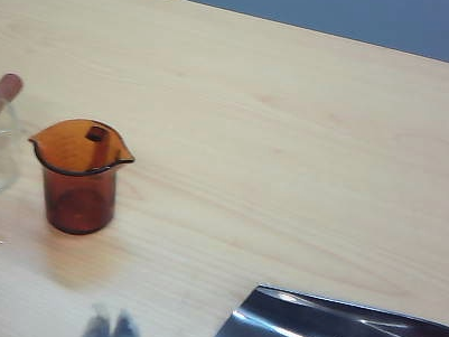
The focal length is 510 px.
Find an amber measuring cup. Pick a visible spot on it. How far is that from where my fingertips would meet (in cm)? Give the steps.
Where the fingertips would meet: pixel (113, 325), depth ≈ 9.6 cm
Amber measuring cup: pixel (81, 153), depth ≈ 36.0 cm
Forward = object depth - fingertip depth = 36.0 - 9.6 = 26.4 cm
Right of the fingertips ≈ -4.8 cm
Down from the fingertips ≈ -1.8 cm
Straight-line distance = √(forward² + right² + down²) = √(26.4² + (-4.8)² + (-1.8)²) = 26.9 cm
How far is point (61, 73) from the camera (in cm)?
52.4
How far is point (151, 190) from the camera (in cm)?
39.8
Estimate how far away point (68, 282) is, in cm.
32.5
